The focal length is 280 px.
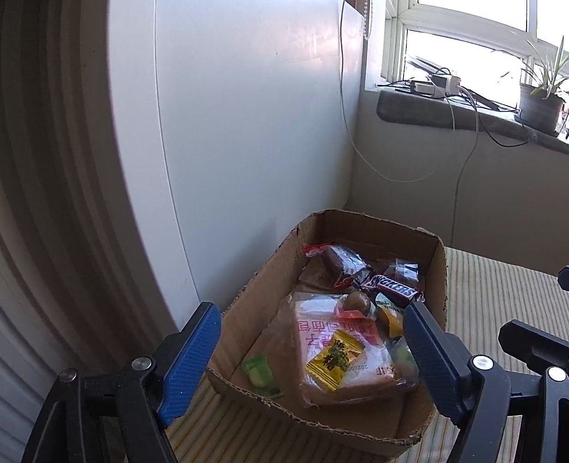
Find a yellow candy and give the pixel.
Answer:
(338, 359)

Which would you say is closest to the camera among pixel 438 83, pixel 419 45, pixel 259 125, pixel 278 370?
pixel 278 370

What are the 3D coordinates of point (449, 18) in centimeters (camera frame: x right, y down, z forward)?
(74.6, -101.3, 88.0)

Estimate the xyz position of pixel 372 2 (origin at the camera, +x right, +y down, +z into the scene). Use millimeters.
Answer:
(199, -565, 503)

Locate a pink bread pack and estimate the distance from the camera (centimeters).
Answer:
(317, 329), 22.1 centimeters

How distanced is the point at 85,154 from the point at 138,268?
9.2 centimetres

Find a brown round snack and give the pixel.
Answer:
(356, 302)

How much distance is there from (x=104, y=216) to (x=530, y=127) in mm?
852

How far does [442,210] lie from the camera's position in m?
0.67

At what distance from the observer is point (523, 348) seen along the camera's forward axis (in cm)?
8.8

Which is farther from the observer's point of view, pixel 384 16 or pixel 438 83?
pixel 384 16

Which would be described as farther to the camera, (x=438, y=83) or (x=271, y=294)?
(x=438, y=83)

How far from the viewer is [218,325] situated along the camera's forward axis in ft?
0.37

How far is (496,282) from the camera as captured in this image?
312 millimetres

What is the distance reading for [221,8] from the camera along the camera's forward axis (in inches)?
6.74

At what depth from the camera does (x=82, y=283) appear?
9.74 inches

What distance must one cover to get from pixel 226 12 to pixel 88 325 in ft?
1.14

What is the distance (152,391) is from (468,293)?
1.198 feet

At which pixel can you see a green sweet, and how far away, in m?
(260,372), 0.224 m

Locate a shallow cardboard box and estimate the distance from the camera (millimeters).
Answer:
(438, 274), 271 millimeters

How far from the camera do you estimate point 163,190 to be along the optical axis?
17.9 centimetres

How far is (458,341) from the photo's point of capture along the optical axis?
7.7cm
